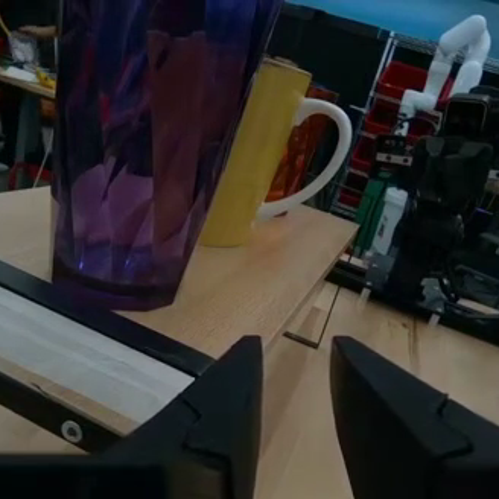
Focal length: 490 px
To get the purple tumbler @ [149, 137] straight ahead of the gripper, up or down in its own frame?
up

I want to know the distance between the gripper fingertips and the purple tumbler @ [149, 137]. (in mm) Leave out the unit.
124

